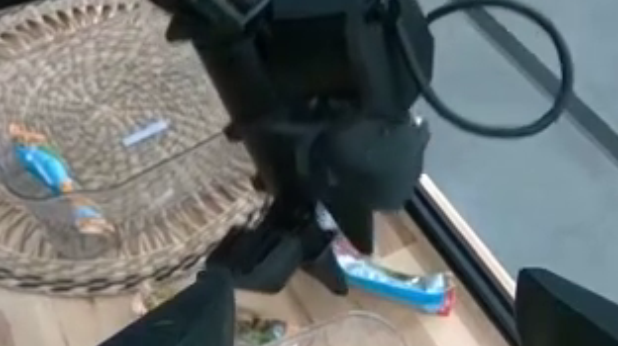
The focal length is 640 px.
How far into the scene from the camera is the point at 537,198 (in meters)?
1.69

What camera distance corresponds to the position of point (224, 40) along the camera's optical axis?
0.35 metres

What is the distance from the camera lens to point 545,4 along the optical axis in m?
2.22

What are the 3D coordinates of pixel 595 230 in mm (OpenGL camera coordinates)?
(738, -148, -1640)

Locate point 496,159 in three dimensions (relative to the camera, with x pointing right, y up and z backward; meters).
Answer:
(0.512, 0.038, -1.758)

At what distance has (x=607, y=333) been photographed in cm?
7.8

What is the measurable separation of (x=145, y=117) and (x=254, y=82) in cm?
29.2

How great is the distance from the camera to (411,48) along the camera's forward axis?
1.102 feet

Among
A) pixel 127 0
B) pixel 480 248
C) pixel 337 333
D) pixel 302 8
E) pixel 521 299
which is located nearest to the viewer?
pixel 521 299

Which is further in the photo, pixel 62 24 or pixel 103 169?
pixel 62 24

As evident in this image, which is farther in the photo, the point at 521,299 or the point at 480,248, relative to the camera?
the point at 480,248

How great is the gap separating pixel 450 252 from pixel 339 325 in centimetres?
11.8

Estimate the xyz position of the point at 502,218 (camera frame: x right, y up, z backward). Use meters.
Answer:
(0.493, -0.116, -1.635)

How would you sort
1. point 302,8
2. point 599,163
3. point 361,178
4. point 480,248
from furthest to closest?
1. point 599,163
2. point 480,248
3. point 361,178
4. point 302,8

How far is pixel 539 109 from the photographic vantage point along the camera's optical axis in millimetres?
1899

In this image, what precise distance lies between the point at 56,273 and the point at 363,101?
0.32 m

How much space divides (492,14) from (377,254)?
1.80m

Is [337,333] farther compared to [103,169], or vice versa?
[103,169]

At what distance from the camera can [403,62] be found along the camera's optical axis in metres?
0.34

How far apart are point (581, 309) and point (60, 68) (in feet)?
2.14

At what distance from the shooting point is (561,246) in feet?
5.25

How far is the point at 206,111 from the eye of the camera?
0.64 meters

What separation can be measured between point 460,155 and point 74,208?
4.557 ft
